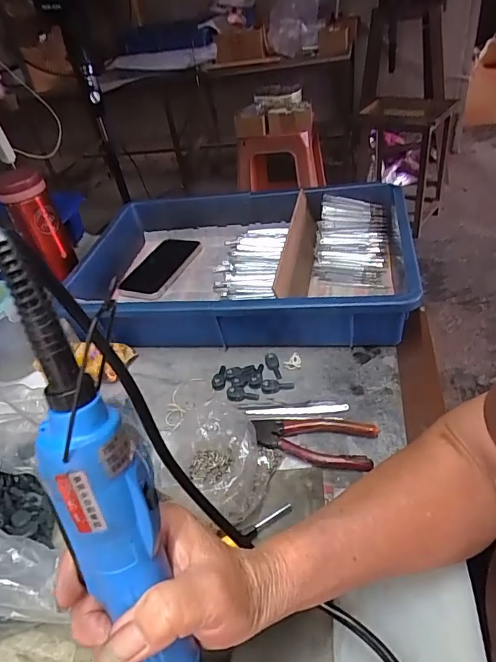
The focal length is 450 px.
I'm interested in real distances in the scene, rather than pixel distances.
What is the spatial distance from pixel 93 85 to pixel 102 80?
5.7 cm

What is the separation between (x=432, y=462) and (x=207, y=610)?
0.18 m

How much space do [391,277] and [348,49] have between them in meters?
1.17

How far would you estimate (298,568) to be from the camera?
10.08 inches

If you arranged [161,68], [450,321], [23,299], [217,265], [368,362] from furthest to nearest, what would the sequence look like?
[161,68] → [450,321] → [217,265] → [368,362] → [23,299]

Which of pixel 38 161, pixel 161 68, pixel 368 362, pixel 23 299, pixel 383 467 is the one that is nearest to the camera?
pixel 23 299

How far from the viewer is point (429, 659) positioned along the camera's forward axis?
0.940ft

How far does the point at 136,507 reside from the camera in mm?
191

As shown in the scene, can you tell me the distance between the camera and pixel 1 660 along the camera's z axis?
0.33 m

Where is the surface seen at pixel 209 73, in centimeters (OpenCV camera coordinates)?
(-12.9, -85.9, 150.7)

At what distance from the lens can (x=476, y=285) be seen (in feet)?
4.63

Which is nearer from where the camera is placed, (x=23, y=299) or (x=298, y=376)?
(x=23, y=299)

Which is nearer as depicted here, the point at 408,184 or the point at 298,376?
the point at 298,376

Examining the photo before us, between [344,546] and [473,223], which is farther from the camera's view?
[473,223]

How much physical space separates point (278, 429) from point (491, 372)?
0.97m

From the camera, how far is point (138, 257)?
2.360 ft

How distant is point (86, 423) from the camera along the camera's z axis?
0.577ft

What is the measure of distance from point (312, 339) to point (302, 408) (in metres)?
0.09

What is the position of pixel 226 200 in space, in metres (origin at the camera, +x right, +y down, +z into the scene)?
(-0.033, -0.197, 0.683)

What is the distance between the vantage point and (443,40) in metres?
1.37

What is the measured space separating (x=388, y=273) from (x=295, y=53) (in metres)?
1.10

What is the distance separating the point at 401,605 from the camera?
0.31m

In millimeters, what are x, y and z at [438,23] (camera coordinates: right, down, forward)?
(564, -909, 1337)
